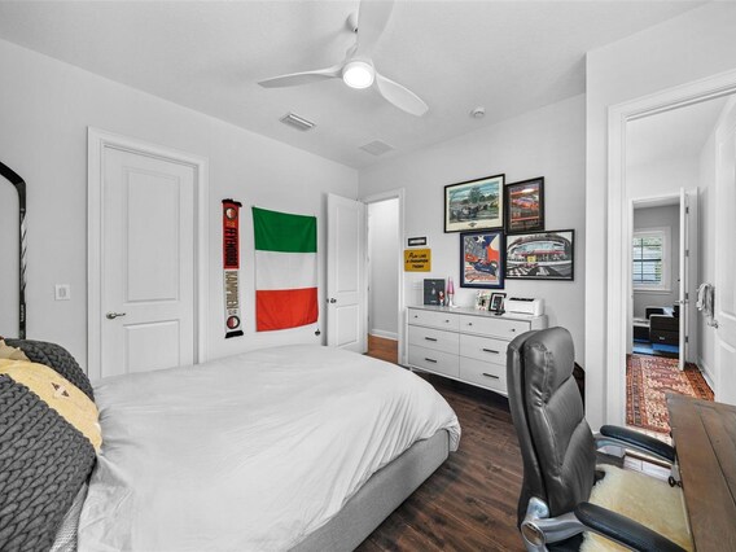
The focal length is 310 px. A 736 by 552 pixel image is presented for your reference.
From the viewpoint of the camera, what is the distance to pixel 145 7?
1.85m

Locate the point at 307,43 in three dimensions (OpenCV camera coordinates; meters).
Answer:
(-0.39, -1.55, 2.07)

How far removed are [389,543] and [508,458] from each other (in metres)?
1.05

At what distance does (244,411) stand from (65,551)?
64 centimetres

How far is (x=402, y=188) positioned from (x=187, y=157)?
7.92 ft

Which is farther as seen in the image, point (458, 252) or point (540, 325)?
point (458, 252)

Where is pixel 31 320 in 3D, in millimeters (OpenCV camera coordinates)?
(-2341, 313, 2267)

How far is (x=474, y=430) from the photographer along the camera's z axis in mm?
2419

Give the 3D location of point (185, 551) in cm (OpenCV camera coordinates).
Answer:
(-51, 77, 89)

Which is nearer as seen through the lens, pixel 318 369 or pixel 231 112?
pixel 318 369

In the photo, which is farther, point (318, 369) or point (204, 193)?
point (204, 193)

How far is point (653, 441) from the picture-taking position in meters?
1.07

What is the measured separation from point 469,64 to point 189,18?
1.87 metres

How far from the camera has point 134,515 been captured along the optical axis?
91 centimetres

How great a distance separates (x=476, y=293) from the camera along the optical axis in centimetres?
339

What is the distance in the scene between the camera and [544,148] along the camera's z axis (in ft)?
9.30

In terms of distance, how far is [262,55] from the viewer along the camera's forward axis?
2220mm

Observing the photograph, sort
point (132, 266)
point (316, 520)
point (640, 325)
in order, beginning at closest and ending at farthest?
point (316, 520) → point (132, 266) → point (640, 325)

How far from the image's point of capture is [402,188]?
406cm

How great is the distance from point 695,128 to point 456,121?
2.42 meters

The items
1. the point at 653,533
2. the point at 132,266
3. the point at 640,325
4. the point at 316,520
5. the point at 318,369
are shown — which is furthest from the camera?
the point at 640,325

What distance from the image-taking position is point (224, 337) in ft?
10.5

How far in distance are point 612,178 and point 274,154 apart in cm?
327
